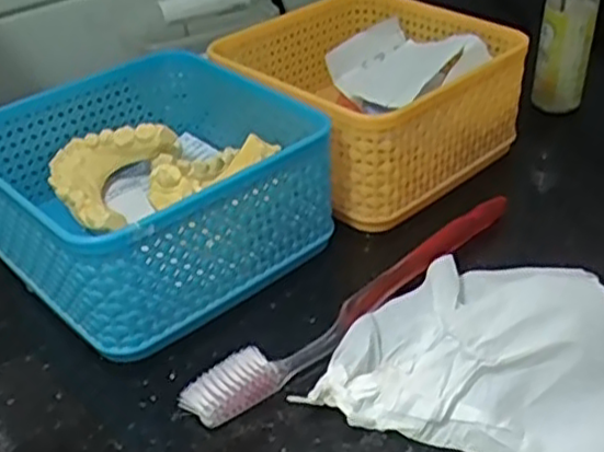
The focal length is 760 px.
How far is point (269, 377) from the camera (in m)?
0.321
